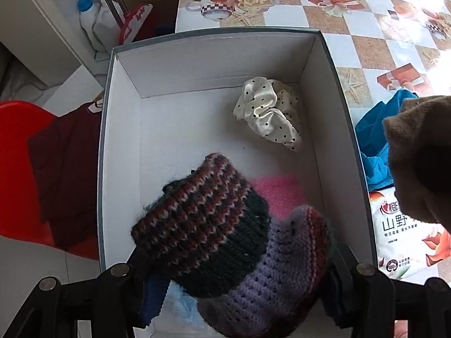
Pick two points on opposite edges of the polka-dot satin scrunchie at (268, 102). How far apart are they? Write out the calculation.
Actual span ≈ 7.0 cm
Edges: (240, 96), (299, 122)
Span in pixels = √((299 - 240)² + (122 - 96)²) = 64 px
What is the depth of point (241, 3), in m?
0.359
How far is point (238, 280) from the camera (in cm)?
7.5
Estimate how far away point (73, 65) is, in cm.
86.7
